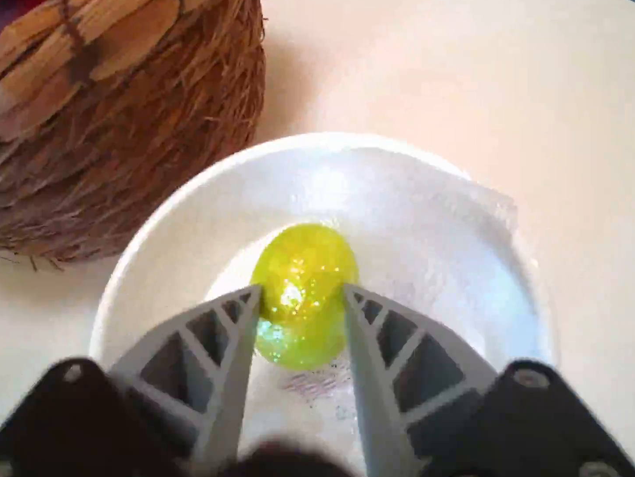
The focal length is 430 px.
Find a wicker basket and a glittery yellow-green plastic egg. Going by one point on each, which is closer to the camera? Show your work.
Wicker basket: at (45, 145), depth ≈ 14.3 cm
Glittery yellow-green plastic egg: at (302, 269), depth ≈ 12.3 cm
Compare the depths: 12.3 < 14.3
Closer to the camera: glittery yellow-green plastic egg
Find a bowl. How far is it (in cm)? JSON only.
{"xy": [439, 245], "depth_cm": 15.4}
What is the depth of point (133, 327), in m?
0.14
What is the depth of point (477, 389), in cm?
7.5
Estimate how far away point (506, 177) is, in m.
0.19
